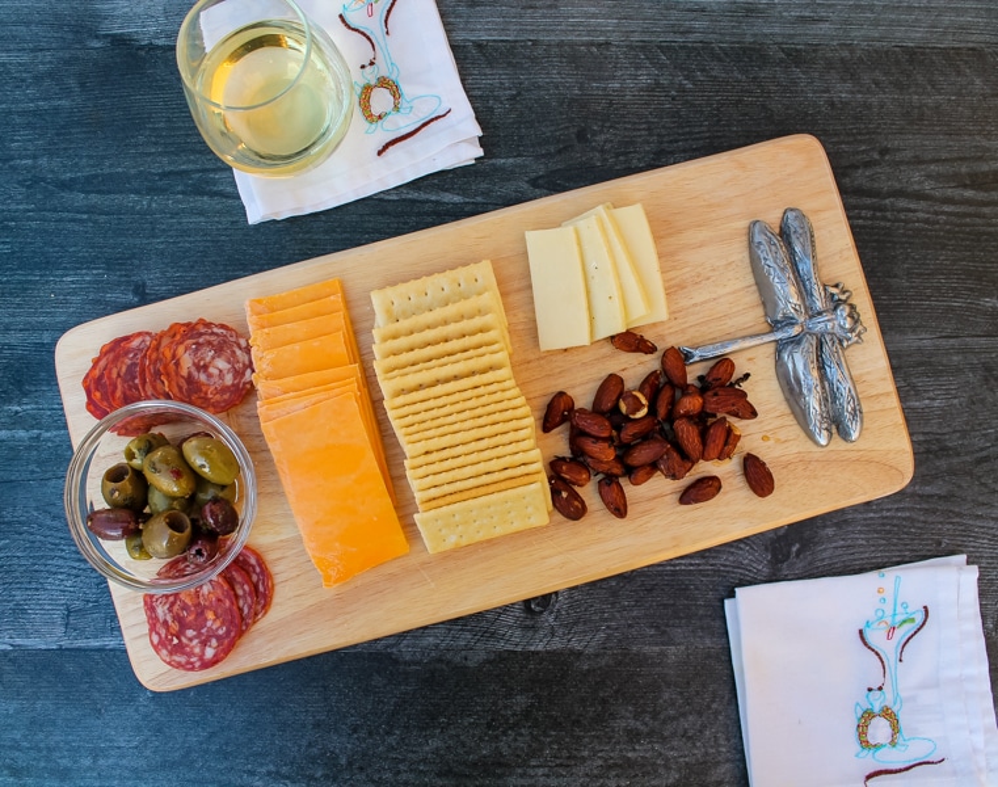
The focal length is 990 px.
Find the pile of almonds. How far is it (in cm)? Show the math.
Pixel: (652, 432)
Edges: (550, 463), (754, 408)
Span in pixels = √((754 − 550)² + (463 − 408)²) = 211 px
True span ≈ 10.2 cm
Depth = focal length × true span / span in pixels = 990 × 10.2 / 211 = 47.9 cm
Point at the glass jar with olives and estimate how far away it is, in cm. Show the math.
Pixel: (160, 495)
Edges: (72, 534), (248, 457)
Span in pixels = √((248 − 72)² + (534 − 457)²) = 192 px
True span ≈ 8.8 cm
Depth = focal length × true span / span in pixels = 990 × 8.8 / 192 = 45.4 cm
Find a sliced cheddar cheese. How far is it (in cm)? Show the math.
Pixel: (323, 429)
Edges: (289, 293), (359, 571)
Span in pixels = √((359 − 289)² + (571 − 293)²) = 287 px
True span ≈ 13.4 cm
Depth = focal length × true span / span in pixels = 990 × 13.4 / 287 = 46.2 cm
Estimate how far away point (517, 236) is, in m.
0.49
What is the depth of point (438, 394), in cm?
46.1
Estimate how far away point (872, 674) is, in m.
0.50
